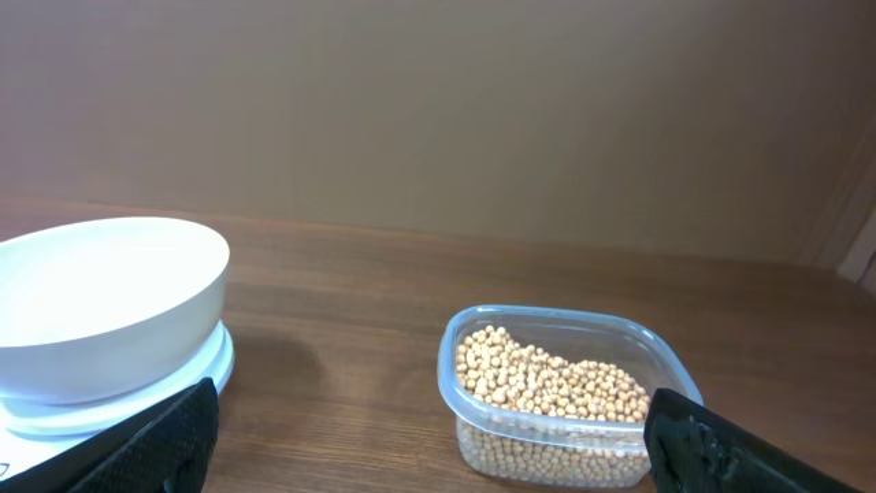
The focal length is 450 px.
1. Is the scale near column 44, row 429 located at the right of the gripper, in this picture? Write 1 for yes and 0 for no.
0
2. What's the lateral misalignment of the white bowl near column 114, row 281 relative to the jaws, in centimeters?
Close to 26.5 centimetres to the left.
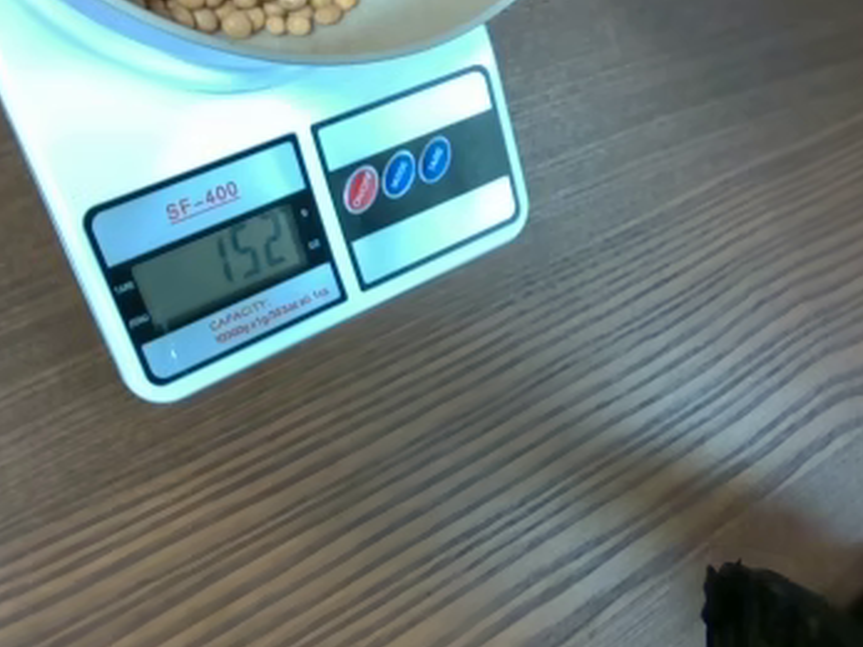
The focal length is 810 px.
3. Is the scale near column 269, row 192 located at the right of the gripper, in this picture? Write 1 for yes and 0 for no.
0
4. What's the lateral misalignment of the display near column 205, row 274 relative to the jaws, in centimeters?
Close to 4.3 centimetres to the left.
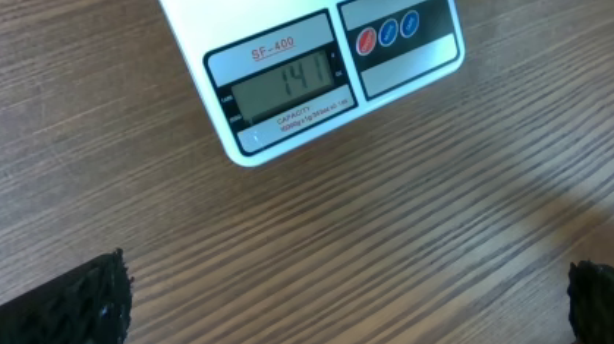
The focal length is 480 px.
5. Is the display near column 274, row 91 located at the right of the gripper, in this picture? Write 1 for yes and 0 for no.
0
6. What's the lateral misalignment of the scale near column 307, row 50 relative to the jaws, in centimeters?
Close to 2.8 centimetres to the left.
